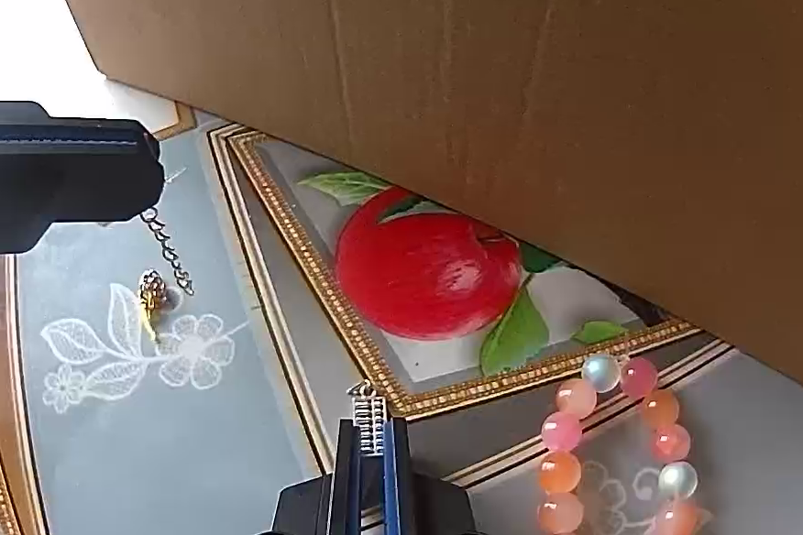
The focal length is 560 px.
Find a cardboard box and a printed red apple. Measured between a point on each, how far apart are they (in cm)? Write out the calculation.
Cardboard box: at (652, 29), depth ≈ 8.5 cm
Printed red apple: at (423, 274), depth ≈ 16.6 cm
Offset across the image ≈ 5.5 cm
Depth offset = 16.6 - 8.5 = 8.1 cm
Straight-line distance = √(offset across the image² + depth offset²) = √(5.5² + 8.1²) = 9.8 cm
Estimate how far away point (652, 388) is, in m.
0.15
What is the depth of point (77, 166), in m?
0.10
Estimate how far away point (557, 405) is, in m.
0.15
